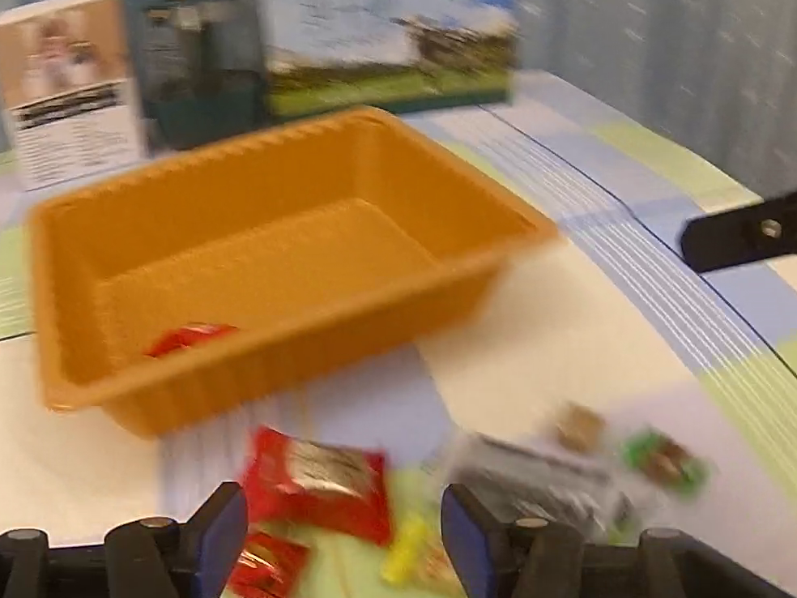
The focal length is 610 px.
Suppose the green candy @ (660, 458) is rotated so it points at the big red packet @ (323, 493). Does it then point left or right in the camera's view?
left
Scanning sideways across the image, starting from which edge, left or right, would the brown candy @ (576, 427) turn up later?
left
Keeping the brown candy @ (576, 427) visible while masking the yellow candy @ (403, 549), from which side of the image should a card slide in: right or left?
left
